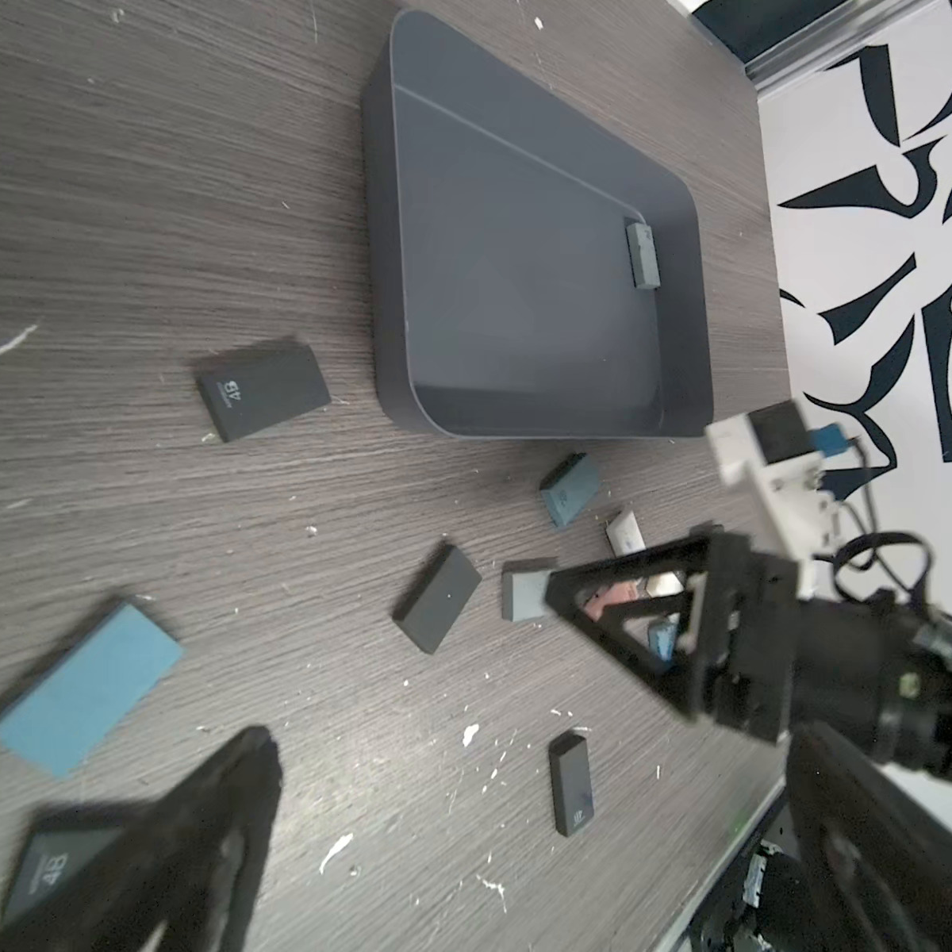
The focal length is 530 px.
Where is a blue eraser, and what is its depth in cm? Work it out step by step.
Location: (67, 712)
Opposite edges: (58, 663), (117, 721)
Span in the image = √((117 - 58)² + (721 - 663)²) = 83 px
True span ≈ 2.5 cm
Depth = focal length × true span / span in the image = 530 × 2.5 / 83 = 16.0 cm
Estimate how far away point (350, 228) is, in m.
0.257
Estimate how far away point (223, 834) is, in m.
0.081
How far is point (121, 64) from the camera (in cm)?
19.7
